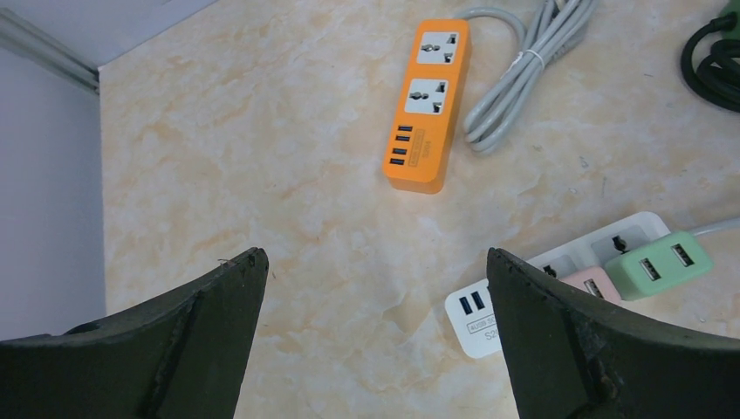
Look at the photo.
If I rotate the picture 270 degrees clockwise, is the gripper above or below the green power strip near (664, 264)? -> below
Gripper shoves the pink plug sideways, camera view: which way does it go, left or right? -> right
